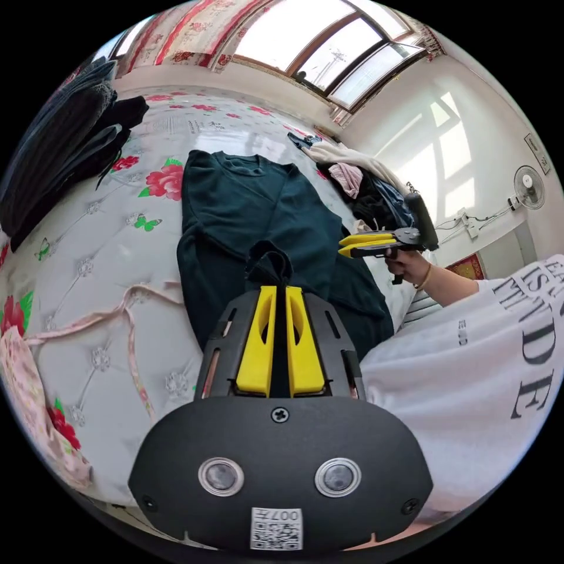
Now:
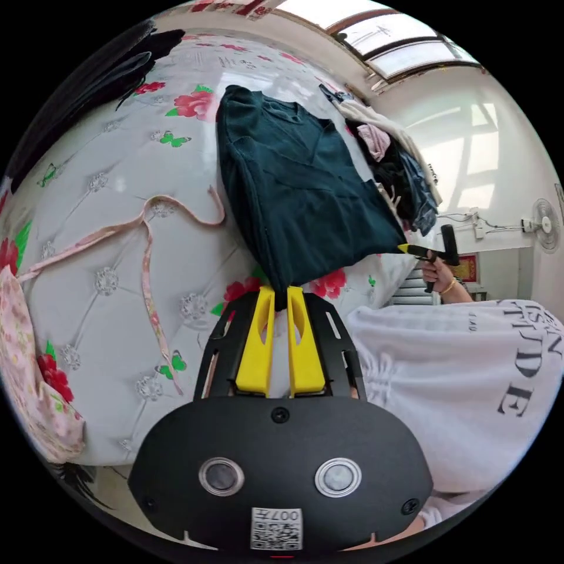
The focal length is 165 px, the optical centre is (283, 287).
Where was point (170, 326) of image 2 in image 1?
[157, 401]
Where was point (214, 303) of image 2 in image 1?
[194, 380]
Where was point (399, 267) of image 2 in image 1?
[398, 300]
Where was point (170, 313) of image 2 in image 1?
[156, 390]
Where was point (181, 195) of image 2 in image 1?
[156, 278]
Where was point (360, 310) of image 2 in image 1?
hidden
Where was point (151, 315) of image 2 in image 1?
[140, 391]
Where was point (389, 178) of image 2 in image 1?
[368, 211]
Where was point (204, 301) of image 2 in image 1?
[185, 379]
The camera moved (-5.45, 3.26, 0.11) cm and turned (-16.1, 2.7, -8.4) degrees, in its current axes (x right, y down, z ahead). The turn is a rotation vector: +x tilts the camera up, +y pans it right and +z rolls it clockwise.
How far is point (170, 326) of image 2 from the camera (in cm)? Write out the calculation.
In image 1: (157, 401)
Lens distortion: too large to triangulate
Depth by eye ≈ 17.1 cm
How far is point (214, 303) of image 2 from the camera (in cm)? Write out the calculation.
In image 1: (194, 380)
Lens distortion: too large to triangulate
Depth by eye ≈ 20.6 cm
